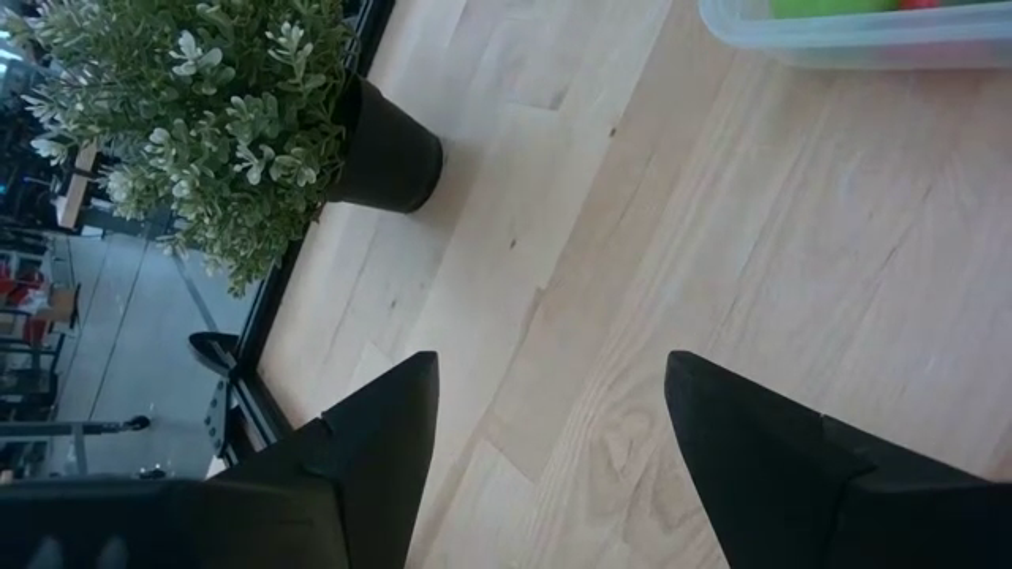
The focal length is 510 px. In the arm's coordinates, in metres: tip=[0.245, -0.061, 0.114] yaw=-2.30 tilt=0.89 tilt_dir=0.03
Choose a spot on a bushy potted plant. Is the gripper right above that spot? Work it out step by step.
Bushy potted plant: at (209, 89)
Going straight down, the gripper lands at: (744, 398)
Error right in the picture ~ -0.173 m
Error up in the picture ~ 0.139 m
Picture right, in the arm's axes = (cos(yaw), sin(yaw)) = (cos(-2.30), sin(-2.30)) = (-0.666, -0.746)
Picture up, in the arm's axes = (-sin(yaw), cos(yaw)) = (0.746, -0.666)
Move = error right * picture right + error up * picture up = -0.173 * (-0.666, -0.746) + 0.139 * (0.746, -0.666) = (0.219, 0.036) m
Goal = tip + move = (0.245, -0.061) + (0.219, 0.036) = (0.464, -0.025) m
Length of the move = sqrt(0.219**2 + 0.036**2) = 0.222 m
Lined up (within 0.02 m)? 0.222 >= 0.02, so no
